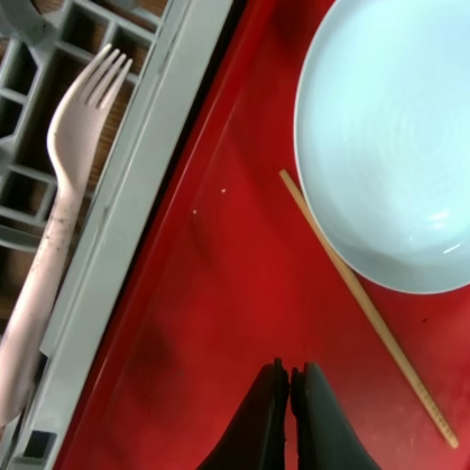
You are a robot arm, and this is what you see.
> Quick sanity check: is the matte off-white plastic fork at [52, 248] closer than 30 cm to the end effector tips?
Yes
